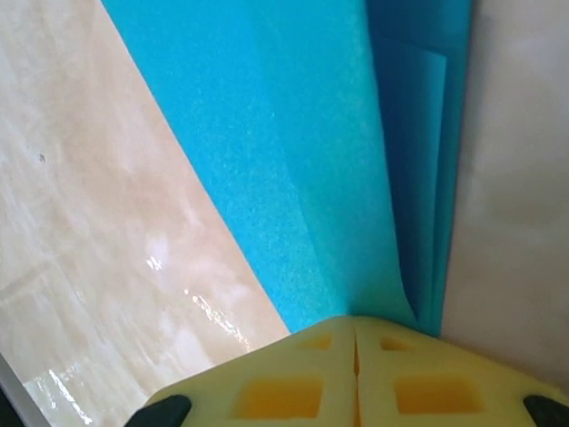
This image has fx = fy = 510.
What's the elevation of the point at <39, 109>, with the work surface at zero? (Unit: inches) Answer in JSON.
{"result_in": 0.0}
